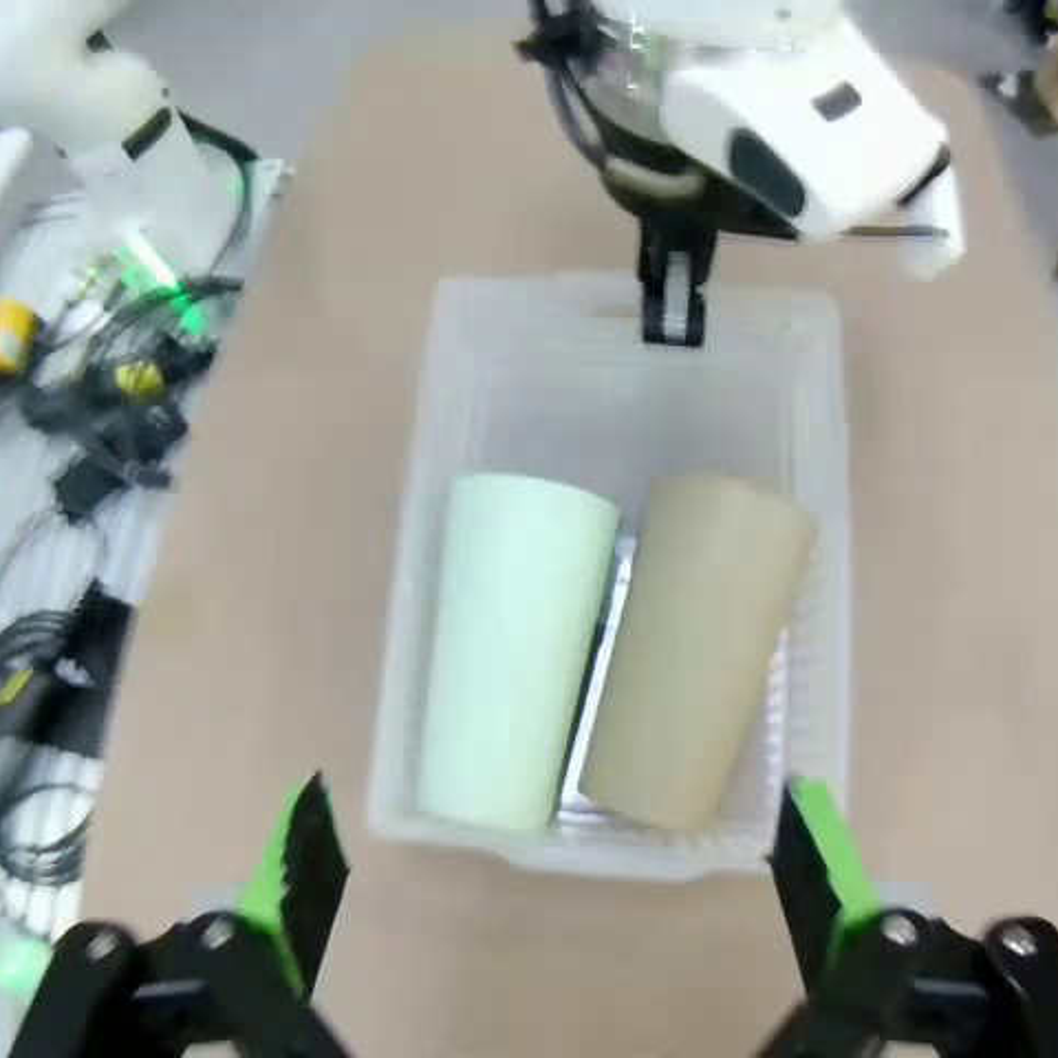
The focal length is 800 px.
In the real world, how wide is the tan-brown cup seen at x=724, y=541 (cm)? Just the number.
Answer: 6.9
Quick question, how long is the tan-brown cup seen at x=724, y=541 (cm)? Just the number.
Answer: 15.4
